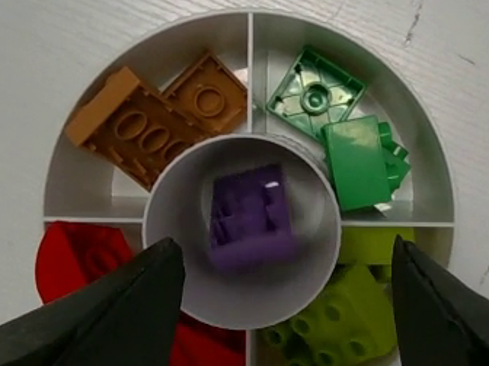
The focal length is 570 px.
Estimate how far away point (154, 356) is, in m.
0.127
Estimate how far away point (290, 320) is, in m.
0.217
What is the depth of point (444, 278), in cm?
11.6
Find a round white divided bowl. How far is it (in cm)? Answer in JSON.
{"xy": [256, 44], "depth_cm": 20.8}
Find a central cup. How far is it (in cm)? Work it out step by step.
Location: (253, 298)
Endpoints: (196, 145), (296, 313)
Span in pixels = √((296 - 196)² + (313 - 145)²) = 196 px
Physical span ≈ 6.2 cm
Depth = focal length · physical span / span in pixels = 570 · 6.2 / 196 = 18.0 cm
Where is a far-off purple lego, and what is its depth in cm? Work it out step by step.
Location: (249, 224)
Endpoints: (238, 174), (256, 264)
Span in pixels = √((256 - 238)² + (264 - 174)²) = 92 px
Physical span ≈ 3.3 cm
Depth = focal length · physical span / span in pixels = 570 · 3.3 / 92 = 20.4 cm
